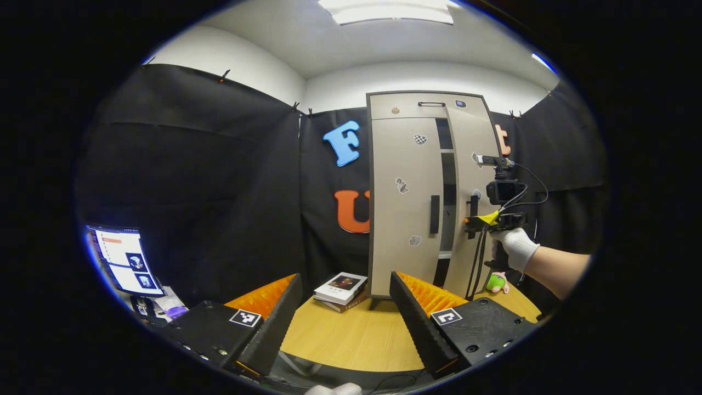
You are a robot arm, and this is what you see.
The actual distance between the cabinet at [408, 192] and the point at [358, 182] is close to fifty-six centimetres.
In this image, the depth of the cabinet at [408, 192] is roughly fifty-eight centimetres.
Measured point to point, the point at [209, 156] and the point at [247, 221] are forty-two centimetres apart.
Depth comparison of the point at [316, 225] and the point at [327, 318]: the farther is the point at [316, 225].
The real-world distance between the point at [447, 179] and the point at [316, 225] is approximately eighty-nine centimetres.
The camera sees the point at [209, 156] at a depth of fifty-eight centimetres.
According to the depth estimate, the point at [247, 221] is seventy-eight centimetres from the camera.
